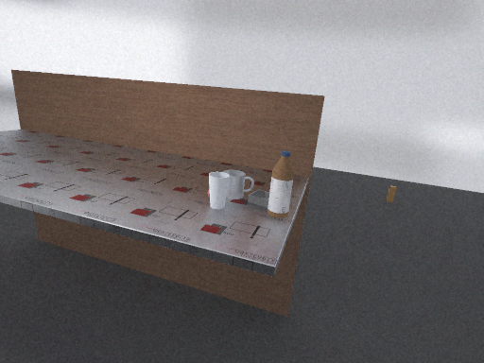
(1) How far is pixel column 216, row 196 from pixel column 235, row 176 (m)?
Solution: 0.12 m
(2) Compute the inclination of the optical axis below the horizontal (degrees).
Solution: 18 degrees
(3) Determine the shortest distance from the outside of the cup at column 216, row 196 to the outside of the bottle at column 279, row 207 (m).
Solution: 0.13 m
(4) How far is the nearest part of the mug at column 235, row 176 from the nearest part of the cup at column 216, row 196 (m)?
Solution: 0.05 m
